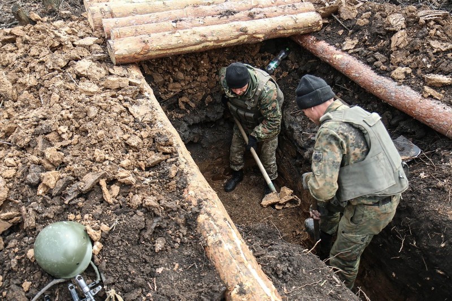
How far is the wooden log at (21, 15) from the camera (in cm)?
438.3
